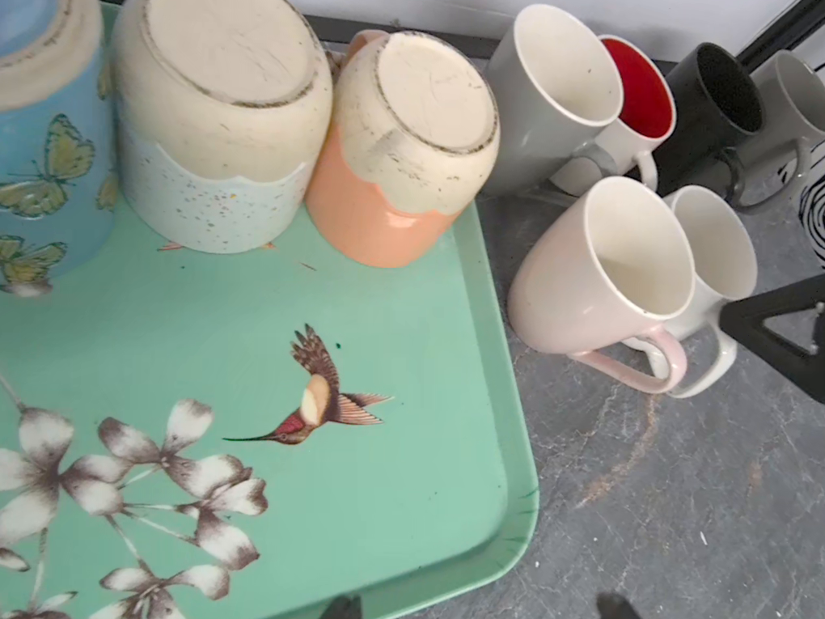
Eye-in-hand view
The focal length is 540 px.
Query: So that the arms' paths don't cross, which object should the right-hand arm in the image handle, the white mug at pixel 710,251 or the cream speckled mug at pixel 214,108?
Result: The white mug
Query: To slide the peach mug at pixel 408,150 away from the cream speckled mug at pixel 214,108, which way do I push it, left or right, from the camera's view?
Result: Right
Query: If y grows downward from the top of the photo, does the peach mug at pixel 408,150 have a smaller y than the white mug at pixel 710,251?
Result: Yes
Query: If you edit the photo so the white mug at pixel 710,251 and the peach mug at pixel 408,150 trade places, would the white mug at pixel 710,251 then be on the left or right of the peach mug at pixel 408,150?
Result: Left
